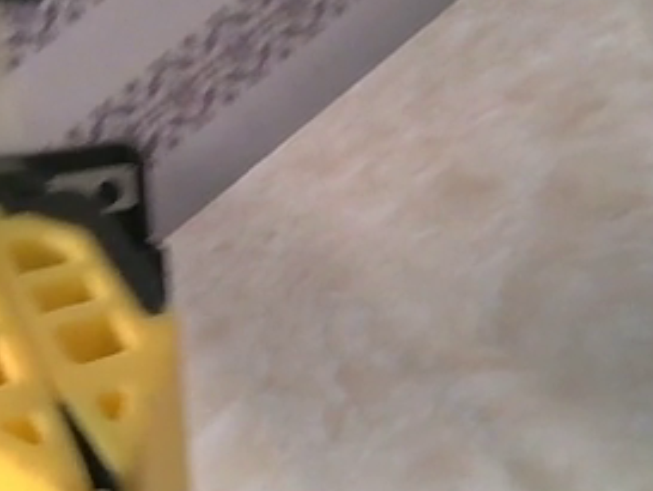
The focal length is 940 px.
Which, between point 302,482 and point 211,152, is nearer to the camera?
point 302,482

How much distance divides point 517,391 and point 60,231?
1.000ft

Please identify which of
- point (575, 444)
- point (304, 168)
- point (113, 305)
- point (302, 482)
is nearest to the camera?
point (113, 305)

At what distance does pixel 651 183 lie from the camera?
19.17 inches

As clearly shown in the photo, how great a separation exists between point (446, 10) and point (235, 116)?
194 millimetres

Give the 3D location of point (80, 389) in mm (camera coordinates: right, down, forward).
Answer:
(-36, 21, 135)

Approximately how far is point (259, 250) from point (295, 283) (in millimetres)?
64

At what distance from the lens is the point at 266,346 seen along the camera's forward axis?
1.842 feet

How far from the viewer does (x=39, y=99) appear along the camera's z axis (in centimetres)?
71.8

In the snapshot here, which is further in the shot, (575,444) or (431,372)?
(431,372)

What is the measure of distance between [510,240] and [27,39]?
0.406 metres

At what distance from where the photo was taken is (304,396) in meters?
0.509

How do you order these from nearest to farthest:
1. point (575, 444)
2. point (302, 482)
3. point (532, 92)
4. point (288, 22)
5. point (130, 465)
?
point (130, 465)
point (575, 444)
point (302, 482)
point (532, 92)
point (288, 22)

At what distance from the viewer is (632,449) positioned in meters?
0.379

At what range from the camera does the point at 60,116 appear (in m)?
0.728

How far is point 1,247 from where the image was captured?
0.520 ft

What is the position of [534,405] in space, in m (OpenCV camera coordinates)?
(0.090, 0.070, 0.421)

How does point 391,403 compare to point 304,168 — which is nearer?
point 391,403

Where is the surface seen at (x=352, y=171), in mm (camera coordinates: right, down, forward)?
(17, -52, 661)

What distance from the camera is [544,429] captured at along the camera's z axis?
0.409 meters

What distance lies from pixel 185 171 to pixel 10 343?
2.142ft

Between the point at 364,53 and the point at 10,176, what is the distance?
0.663 meters

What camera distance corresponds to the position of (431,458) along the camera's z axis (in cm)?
43.0
